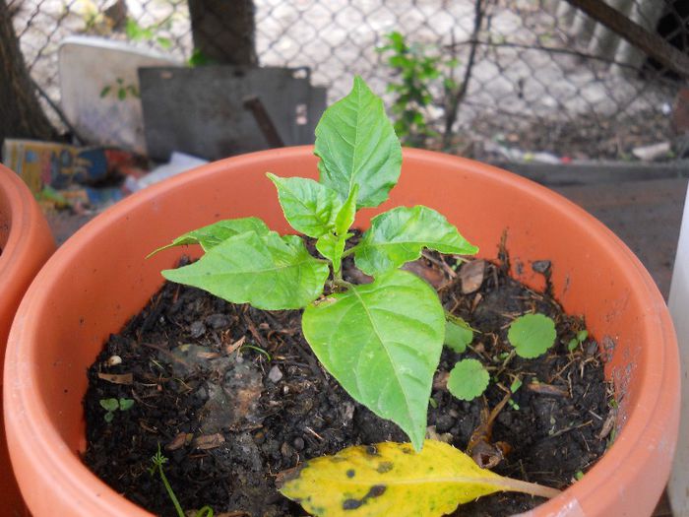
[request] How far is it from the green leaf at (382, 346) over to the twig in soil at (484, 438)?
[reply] 107 millimetres
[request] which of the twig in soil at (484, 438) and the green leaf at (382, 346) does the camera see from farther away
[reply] the twig in soil
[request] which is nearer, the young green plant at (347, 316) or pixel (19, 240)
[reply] the young green plant at (347, 316)
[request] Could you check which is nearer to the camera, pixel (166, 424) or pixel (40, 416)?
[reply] pixel (40, 416)
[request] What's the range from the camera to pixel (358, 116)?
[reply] 493 millimetres
